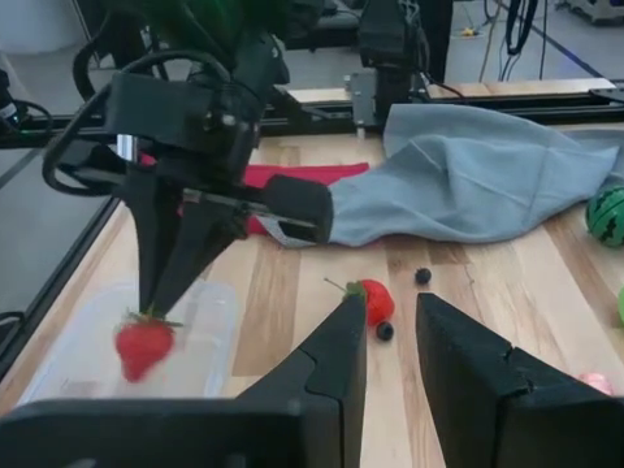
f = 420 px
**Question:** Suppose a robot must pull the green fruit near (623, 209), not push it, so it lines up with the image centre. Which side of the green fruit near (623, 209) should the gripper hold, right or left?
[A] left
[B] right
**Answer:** A

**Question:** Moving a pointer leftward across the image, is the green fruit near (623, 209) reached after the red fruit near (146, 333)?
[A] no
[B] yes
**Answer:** A

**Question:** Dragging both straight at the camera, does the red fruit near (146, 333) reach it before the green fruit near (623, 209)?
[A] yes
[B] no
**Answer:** A

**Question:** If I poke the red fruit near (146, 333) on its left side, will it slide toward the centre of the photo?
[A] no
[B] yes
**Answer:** B

